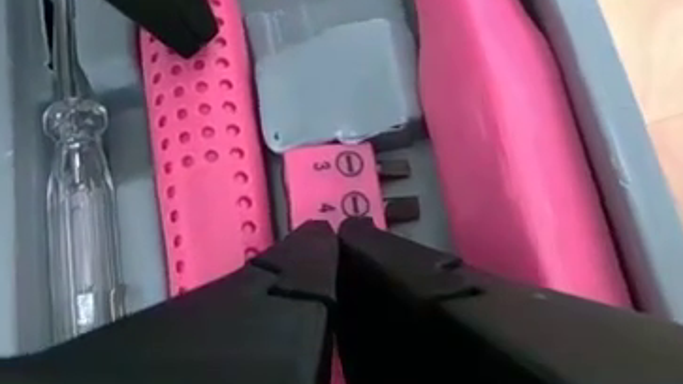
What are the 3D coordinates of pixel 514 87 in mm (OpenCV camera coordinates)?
(26, -16, 94)

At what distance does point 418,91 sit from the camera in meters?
0.110

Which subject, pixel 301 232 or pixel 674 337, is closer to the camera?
pixel 674 337

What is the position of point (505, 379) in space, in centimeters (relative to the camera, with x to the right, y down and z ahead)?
(1.3, 1.5, 5.2)

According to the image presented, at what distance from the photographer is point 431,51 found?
10.5 cm

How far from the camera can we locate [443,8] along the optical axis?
4.05 inches

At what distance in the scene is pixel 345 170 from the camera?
0.357ft

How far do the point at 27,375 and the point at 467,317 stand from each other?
3.8 centimetres

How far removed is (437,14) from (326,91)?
0.024 m

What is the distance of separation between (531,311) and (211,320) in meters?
0.030

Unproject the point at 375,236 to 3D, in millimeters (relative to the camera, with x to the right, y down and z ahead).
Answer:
(5, 6, 89)

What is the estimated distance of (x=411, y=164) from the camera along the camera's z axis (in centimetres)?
11.3

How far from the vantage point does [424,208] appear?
0.111 meters

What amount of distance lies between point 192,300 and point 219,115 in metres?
0.058

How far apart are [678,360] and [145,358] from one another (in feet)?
0.127

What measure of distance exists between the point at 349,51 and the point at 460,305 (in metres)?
0.064

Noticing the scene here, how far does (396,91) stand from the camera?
11.0 centimetres

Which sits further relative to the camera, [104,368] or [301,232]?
[301,232]

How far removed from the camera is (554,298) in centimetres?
6.5

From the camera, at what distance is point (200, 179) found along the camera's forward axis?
11.0cm
